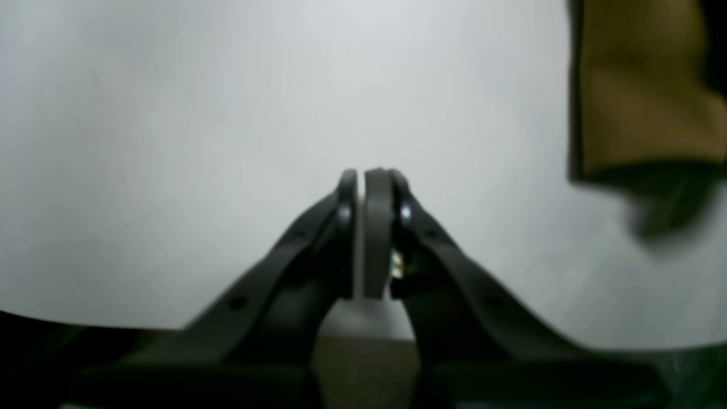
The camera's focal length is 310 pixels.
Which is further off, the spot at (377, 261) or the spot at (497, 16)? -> the spot at (497, 16)
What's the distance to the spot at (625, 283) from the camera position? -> roughly 0.164 m
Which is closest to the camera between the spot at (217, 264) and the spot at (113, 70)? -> the spot at (113, 70)
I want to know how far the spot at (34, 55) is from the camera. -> roughly 0.120 m
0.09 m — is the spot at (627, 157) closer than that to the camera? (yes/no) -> no
